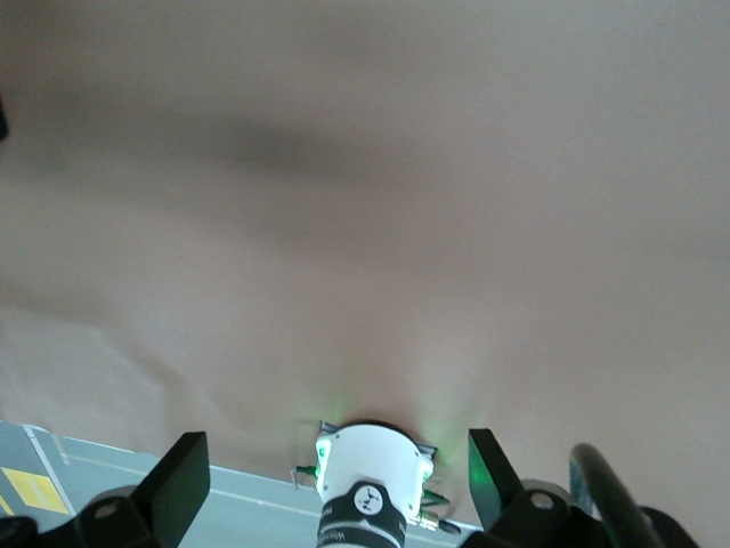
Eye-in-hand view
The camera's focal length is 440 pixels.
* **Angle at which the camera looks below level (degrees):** 54 deg
